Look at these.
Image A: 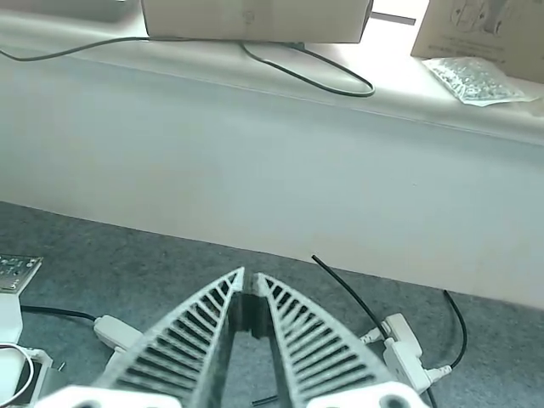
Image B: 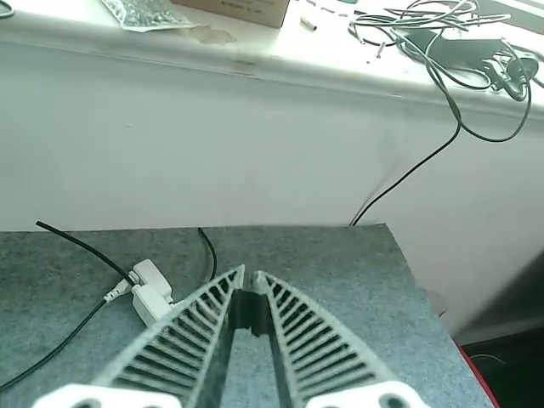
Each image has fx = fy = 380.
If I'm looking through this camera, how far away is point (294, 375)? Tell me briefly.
Maybe 0.086m.
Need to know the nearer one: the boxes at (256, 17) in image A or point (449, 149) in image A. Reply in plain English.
The boxes at (256, 17) in image A, by the look of it.
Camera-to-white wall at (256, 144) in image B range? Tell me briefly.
Its depth is about 0.451m.
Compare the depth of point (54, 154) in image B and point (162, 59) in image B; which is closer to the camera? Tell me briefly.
That would be point (162, 59) in image B.
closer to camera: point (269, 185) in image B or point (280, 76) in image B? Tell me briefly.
Point (280, 76) in image B sits closer.
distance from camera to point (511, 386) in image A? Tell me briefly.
Around 0.416m.
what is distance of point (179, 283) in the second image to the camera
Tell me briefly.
Depth: 0.456m.
